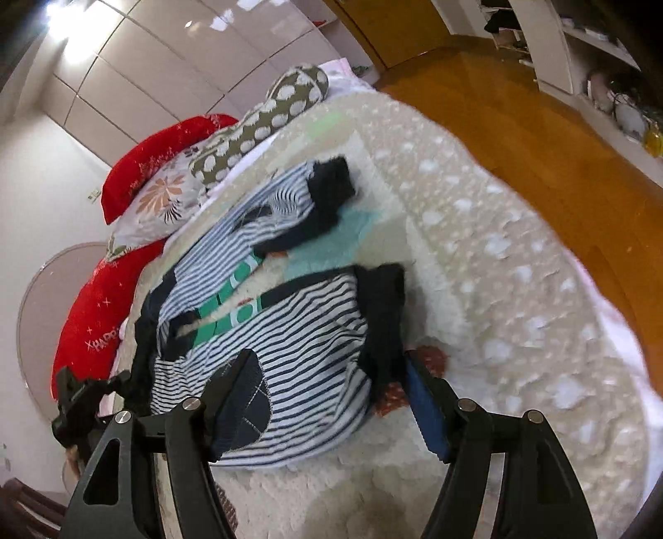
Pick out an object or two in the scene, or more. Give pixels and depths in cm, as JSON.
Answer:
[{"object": "olive dotted pillow", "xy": [269, 116], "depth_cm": 46.6}, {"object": "floral pillow", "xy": [162, 199], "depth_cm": 61.0}, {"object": "heart-patterned quilt", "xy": [518, 290], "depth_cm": 11.1}, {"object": "pants", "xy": [298, 343], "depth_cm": 17.3}]

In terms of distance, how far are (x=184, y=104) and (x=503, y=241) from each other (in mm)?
2283

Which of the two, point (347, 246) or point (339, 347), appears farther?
point (347, 246)

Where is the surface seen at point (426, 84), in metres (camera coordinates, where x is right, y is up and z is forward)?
(0.709, 1.435, 1.290)

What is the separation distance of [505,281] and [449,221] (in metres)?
0.057

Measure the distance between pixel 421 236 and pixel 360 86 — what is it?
70.1cm

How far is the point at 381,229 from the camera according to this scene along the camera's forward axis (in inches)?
7.04

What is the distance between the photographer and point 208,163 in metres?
0.535

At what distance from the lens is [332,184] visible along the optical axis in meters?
0.205

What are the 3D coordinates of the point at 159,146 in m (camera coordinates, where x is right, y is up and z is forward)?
(-0.574, 0.477, 0.635)

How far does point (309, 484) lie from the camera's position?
12.2 cm

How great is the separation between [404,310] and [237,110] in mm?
2141

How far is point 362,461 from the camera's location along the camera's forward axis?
114 mm

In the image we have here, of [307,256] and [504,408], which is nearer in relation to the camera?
[504,408]

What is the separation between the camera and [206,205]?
57.0 centimetres

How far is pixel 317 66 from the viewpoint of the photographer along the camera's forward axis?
0.417 metres

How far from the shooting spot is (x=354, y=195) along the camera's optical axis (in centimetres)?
20.8
